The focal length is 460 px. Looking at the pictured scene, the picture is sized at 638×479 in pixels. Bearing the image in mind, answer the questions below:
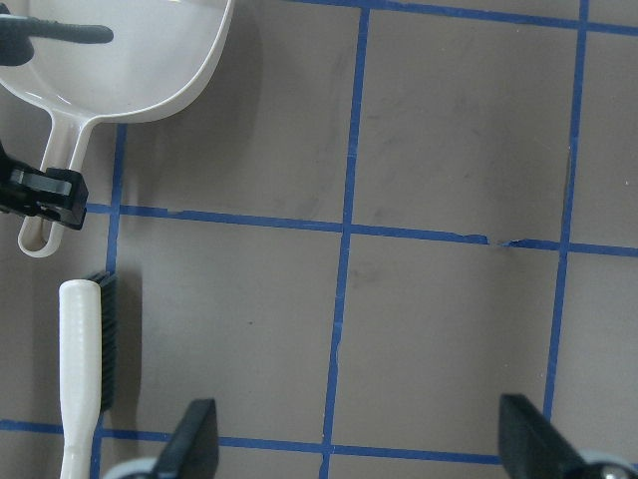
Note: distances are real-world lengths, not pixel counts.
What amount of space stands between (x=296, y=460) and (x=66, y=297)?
28.8cm

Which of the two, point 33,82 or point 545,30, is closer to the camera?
point 33,82

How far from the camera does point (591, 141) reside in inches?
19.60

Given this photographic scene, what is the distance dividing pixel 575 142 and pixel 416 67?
0.191 m

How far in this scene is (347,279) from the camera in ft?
1.618

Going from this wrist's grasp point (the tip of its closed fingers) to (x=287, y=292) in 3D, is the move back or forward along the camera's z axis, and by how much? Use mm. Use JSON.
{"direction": "forward", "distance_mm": 332}

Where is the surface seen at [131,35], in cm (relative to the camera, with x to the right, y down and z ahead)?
(-20.2, -20.9, 47.9)

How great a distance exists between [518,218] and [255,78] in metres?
0.318

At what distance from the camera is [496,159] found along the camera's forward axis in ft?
1.625

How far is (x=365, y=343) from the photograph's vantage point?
0.495 meters

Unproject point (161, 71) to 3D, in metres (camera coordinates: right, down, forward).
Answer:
(-0.171, -0.173, 0.482)

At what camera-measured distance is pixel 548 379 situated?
0.502 m

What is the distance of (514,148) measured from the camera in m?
0.496

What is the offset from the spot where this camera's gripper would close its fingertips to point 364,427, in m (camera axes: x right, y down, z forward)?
(0.032, 0.146, 0.337)

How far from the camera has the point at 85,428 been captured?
1.429ft

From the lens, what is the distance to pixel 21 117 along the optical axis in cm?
47.8

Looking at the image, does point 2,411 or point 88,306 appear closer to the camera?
point 88,306

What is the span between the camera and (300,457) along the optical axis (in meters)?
0.495

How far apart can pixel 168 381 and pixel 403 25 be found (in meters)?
0.453

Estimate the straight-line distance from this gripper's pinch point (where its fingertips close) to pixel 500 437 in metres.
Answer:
0.047

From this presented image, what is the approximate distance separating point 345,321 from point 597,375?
284 mm

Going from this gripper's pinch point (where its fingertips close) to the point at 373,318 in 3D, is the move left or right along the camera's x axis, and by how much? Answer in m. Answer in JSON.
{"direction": "right", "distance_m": 0.041}

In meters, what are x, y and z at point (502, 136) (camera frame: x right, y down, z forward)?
(0.191, -0.108, 0.495)

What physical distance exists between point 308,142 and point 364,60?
105 mm
